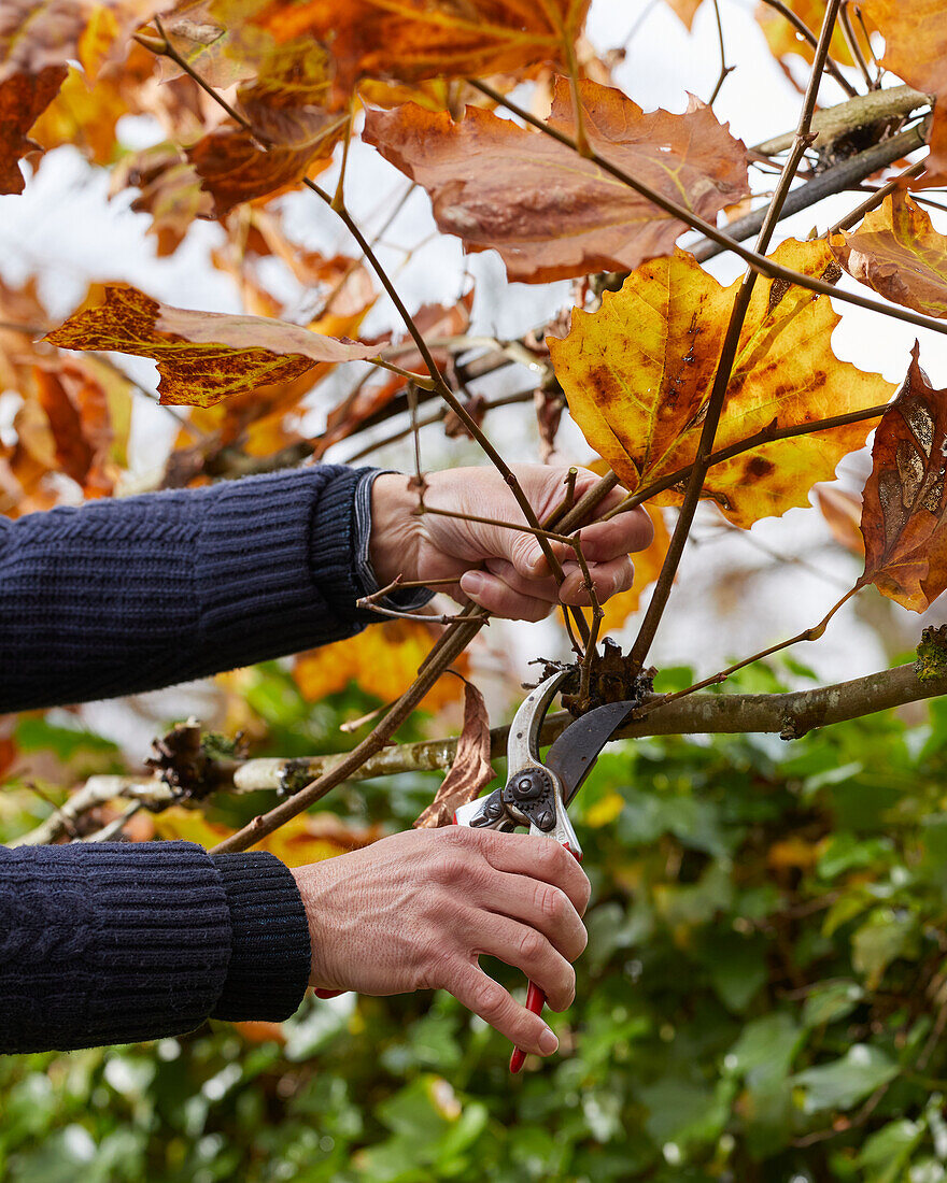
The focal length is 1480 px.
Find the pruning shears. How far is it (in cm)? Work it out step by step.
Location: (546, 783)
Endpoints: (510, 1071), (567, 670)
Size in pixels = sqrt((567 - 510)^2 + (1071 - 670)^2) = 405 px
Physical size ≈ 21.5 cm
Depth = focal length * physical size / size in pixels = 1480 * 21.5 / 405 = 78.6 cm
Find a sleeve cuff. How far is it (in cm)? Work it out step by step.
Location: (263, 939)
Endpoints: (258, 851), (268, 1020)
Size in pixels = sqrt((268 - 258)^2 + (1020 - 851)^2) = 169 px
Physical size ≈ 9.1 cm
Depth = focal length * physical size / size in pixels = 1480 * 9.1 / 169 = 79.7 cm
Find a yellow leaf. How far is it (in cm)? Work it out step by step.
Location: (677, 367)
Endpoints: (552, 357), (884, 402)
Size in pixels = sqrt((884 - 552)^2 + (402 - 357)^2) = 335 px
Physical size ≈ 16.3 cm
Depth = focal length * physical size / size in pixels = 1480 * 16.3 / 335 = 72.0 cm
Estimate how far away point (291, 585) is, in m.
1.047
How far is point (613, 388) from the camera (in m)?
0.719
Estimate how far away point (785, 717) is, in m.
0.739
